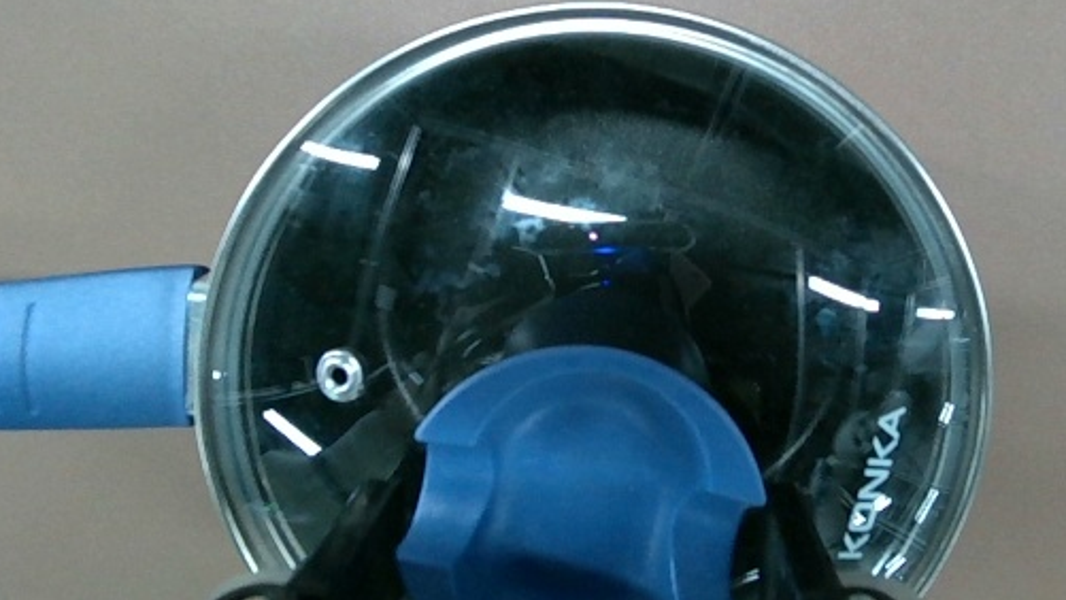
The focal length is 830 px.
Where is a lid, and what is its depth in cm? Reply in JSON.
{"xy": [530, 158], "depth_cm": 18.4}
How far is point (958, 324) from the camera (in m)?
0.174
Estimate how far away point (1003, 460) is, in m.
0.272
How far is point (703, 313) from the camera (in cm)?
19.8
